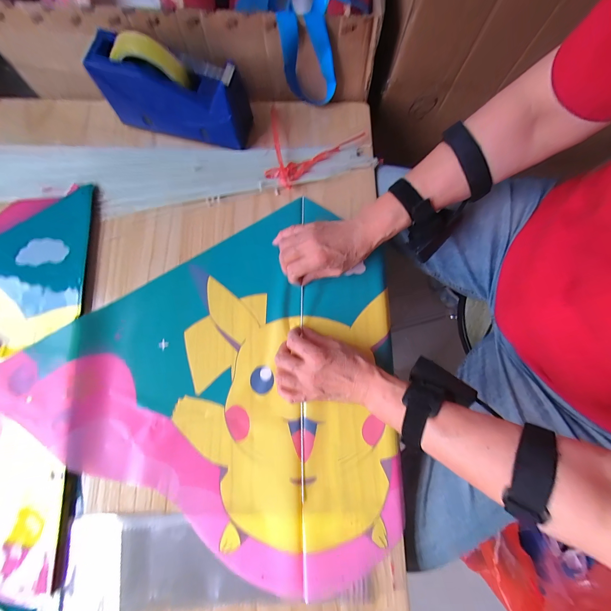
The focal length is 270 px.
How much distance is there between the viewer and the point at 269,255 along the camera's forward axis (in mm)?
405

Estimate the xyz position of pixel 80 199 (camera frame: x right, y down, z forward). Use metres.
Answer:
(-0.341, -0.160, 0.412)

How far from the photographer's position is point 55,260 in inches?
15.73

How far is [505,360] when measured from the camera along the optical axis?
15.74 inches

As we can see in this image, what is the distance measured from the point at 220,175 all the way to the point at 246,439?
0.391m

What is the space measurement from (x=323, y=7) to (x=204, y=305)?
0.479 metres

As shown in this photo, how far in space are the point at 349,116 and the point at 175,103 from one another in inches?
10.83

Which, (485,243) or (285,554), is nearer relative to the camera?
(285,554)

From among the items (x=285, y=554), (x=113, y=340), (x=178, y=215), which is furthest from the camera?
(x=178, y=215)

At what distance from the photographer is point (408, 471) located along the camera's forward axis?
1.362ft

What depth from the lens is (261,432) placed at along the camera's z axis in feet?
1.183

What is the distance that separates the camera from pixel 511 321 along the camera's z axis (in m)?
0.349

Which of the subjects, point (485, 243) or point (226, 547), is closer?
point (226, 547)

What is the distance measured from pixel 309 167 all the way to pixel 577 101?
0.986 feet

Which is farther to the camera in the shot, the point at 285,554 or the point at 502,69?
the point at 502,69

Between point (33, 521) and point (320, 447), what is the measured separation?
0.356 meters

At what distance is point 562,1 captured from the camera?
36.5 cm

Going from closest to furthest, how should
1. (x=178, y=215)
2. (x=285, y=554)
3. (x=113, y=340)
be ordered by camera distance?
(x=285, y=554), (x=113, y=340), (x=178, y=215)

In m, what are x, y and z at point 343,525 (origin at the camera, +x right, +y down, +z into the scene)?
(0.048, 0.275, 0.341)

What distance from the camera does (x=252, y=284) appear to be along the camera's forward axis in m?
0.401

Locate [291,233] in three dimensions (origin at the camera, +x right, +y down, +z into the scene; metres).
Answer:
(-0.020, -0.102, 0.383)

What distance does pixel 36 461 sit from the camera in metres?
0.342

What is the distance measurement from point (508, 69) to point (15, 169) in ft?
2.673
